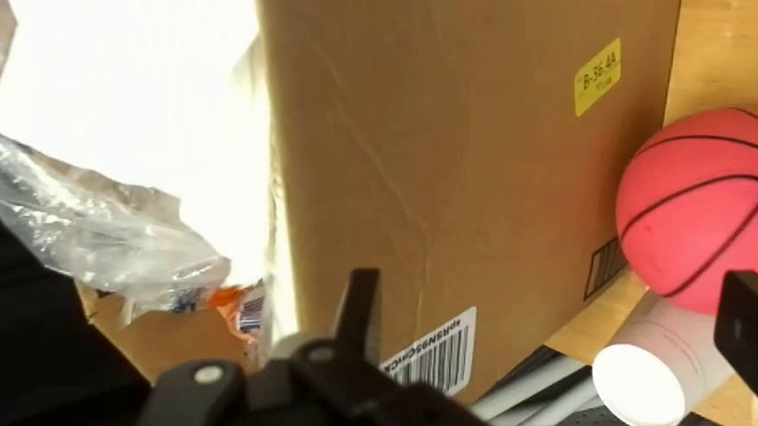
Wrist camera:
(1) Estimate how far the big brown box at (429, 105) lies from the white cup at (667, 364) in the physical scene. No need to be exact.
Solution: 221 mm
(2) Which is the closer of the two, the big brown box or the white cup?
Solution: the big brown box
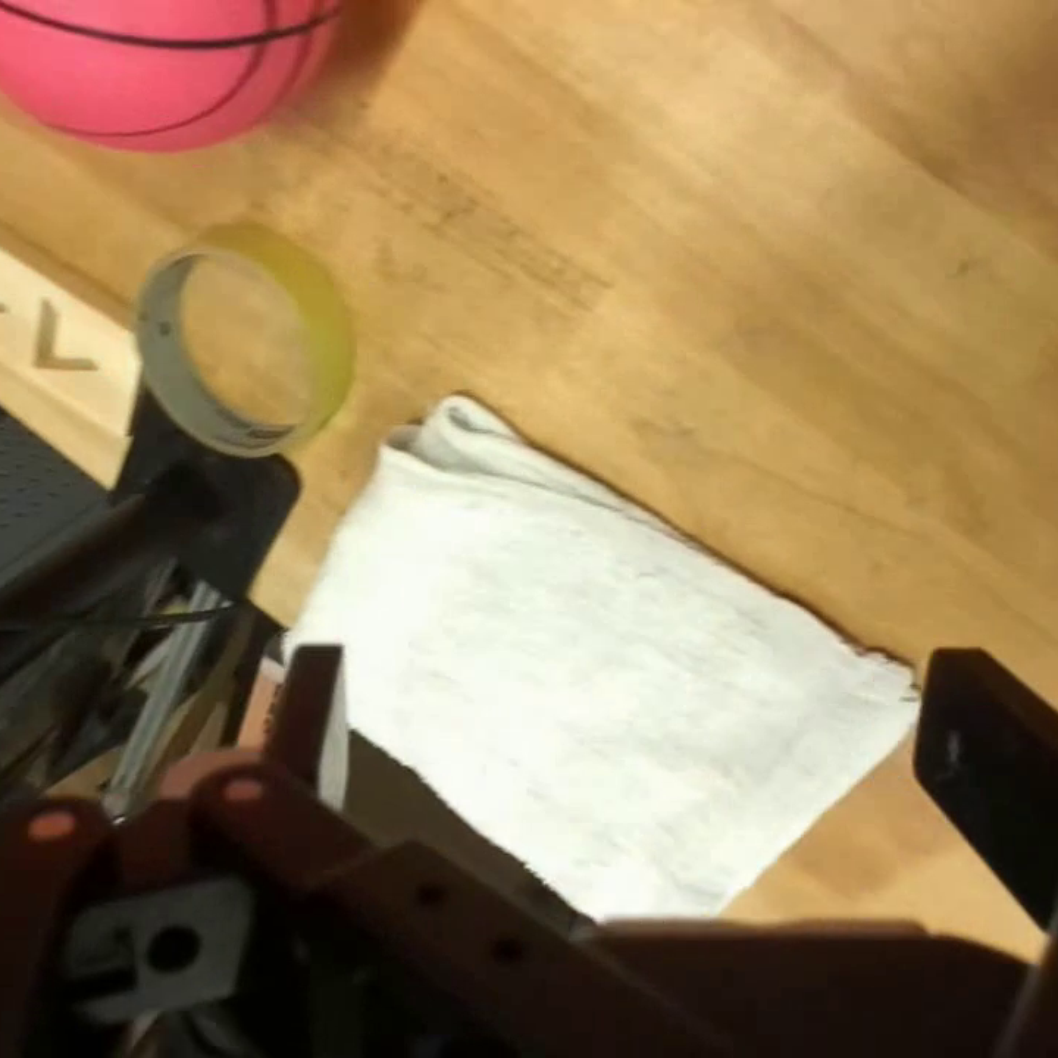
(3) Estimate how far the yellow tape at (326, 334) lies from the cloth at (603, 617) in the physical scene. No need to be exact.
Solution: 144 mm
